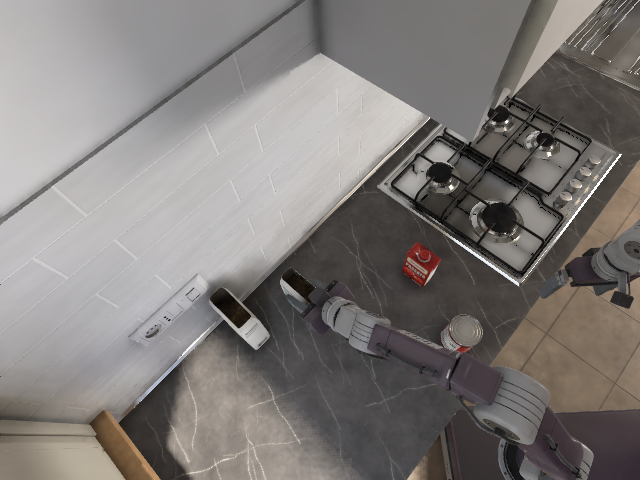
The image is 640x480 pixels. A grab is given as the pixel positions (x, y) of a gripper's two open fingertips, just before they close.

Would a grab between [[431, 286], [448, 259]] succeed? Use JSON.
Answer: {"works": false, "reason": "misses"}

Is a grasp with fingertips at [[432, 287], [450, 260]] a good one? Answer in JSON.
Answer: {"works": false, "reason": "misses"}

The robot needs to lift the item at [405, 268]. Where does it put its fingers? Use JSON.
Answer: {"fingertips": [[404, 253], [432, 274]]}

